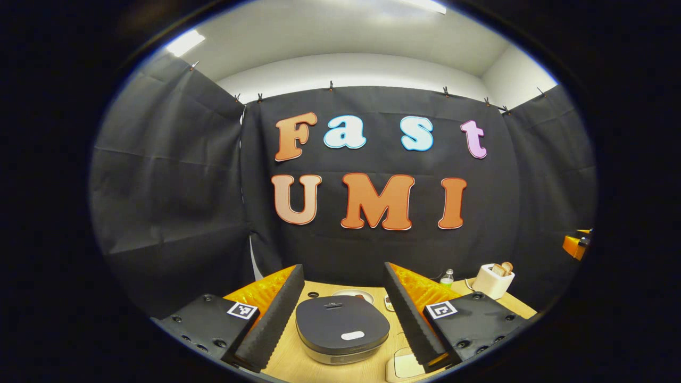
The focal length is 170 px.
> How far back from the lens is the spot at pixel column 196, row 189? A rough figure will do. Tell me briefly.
Roughly 63 cm from the viewpoint.
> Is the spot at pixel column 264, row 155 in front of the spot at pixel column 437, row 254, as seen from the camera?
No.
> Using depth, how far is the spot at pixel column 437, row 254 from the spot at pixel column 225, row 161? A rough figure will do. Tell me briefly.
Best guess: 140 cm.
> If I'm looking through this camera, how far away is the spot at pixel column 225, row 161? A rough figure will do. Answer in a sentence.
I'd estimate 87 cm.
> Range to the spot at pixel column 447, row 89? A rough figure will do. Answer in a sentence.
It's roughly 85 cm from the lens.
